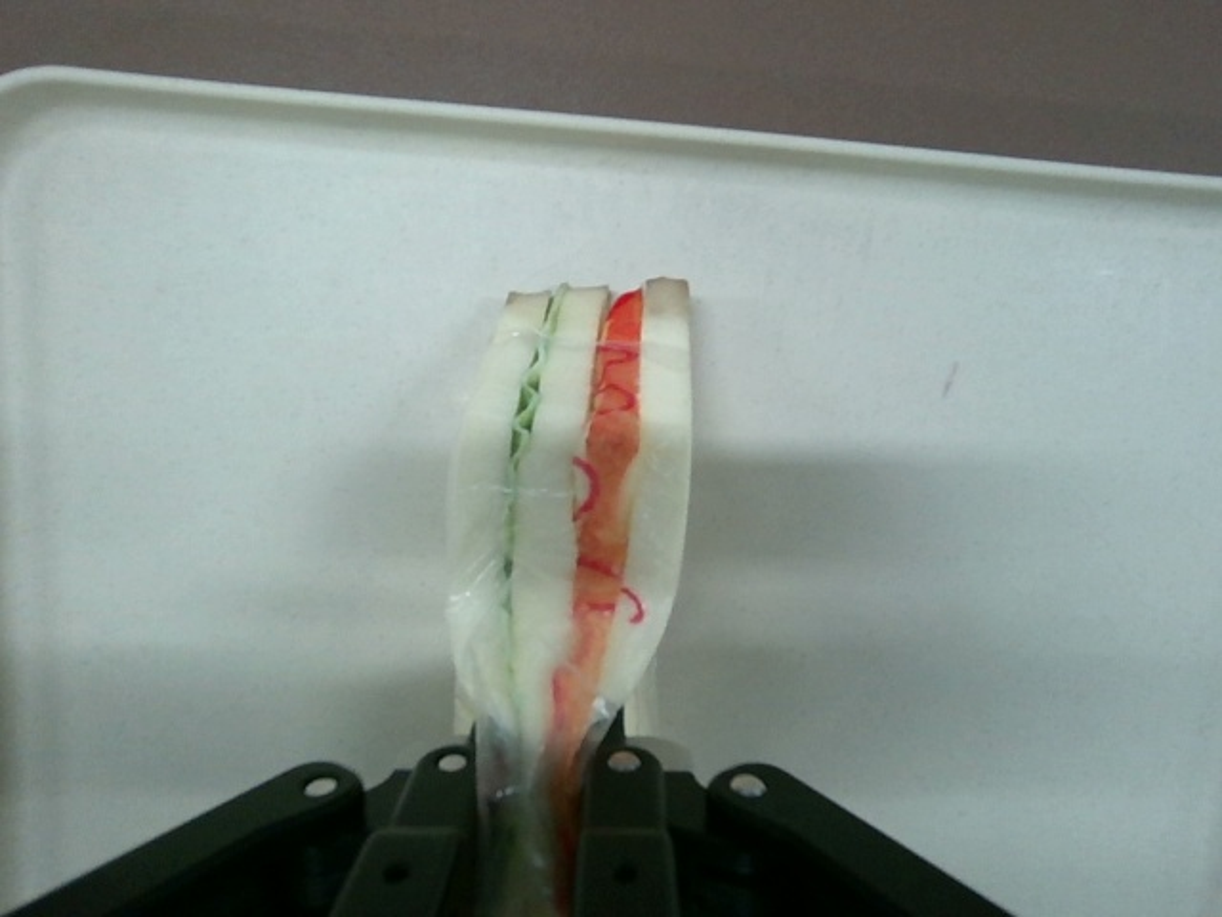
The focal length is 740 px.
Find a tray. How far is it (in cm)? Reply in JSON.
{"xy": [230, 383], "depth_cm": 19.4}
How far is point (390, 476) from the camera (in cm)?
19.9
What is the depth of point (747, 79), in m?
0.190
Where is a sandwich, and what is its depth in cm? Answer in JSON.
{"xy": [573, 478], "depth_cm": 14.0}
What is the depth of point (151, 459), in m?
0.196
